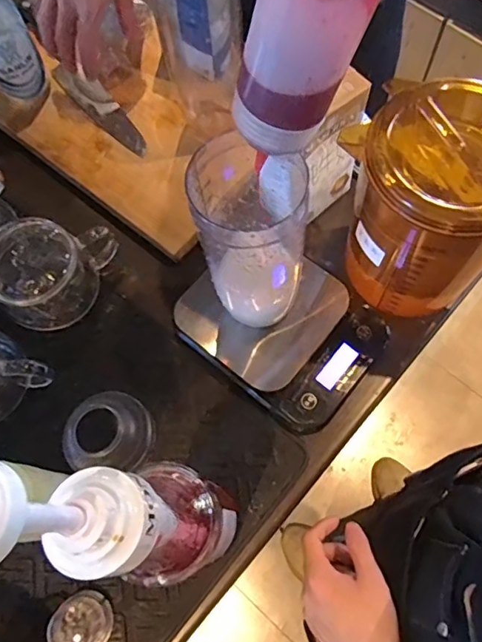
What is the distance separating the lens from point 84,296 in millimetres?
580

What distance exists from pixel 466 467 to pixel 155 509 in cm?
36.4

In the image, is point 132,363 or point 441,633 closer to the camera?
point 441,633

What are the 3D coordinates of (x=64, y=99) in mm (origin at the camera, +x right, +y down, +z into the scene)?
(-219, -277, 660)

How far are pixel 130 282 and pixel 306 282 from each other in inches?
7.89

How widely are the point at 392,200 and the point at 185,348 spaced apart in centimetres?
27.9

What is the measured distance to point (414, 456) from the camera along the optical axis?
130.2cm

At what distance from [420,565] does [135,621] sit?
262mm

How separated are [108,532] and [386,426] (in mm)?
1219

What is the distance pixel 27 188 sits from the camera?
0.673m

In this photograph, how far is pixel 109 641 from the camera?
0.474 m

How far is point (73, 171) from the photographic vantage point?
628 millimetres

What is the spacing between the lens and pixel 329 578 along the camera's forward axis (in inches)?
17.99

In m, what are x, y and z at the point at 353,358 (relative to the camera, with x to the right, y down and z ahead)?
(0.119, 0.039, 0.534)

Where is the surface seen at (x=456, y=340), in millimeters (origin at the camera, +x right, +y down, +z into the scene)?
(602, 55, 1404)

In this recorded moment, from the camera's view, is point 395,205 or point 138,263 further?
point 138,263

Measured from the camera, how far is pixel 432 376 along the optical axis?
4.505ft

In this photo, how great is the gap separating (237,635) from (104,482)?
1166mm

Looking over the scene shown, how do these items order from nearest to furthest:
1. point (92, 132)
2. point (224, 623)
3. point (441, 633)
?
1. point (441, 633)
2. point (92, 132)
3. point (224, 623)

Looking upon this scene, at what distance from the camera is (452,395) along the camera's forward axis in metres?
1.350

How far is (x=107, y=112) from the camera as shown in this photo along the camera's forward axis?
2.111 ft

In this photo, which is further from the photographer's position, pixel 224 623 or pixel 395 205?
pixel 224 623

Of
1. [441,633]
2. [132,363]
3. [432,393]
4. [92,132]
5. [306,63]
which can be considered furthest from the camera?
[432,393]
